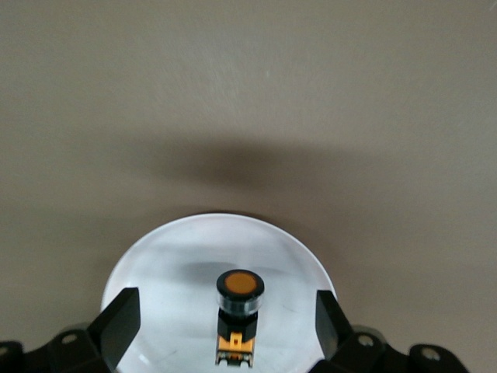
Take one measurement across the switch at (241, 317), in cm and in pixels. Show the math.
Real size ≈ 2.8 cm
Edge pixels: (218, 317), (257, 318)
Size in the image = √((257 − 218)² + (318 − 317)²) = 39 px
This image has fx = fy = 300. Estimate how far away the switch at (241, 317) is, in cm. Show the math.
Distance = focal length × real size ÷ size in the image = 300 × 2.8 ÷ 39 = 21.5 cm
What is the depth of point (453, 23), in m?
0.206
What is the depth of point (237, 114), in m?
0.218
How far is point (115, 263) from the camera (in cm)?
24.2
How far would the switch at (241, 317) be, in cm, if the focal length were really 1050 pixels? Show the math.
Distance = focal length × real size ÷ size in the image = 1050 × 2.8 ÷ 39 = 75.4 cm
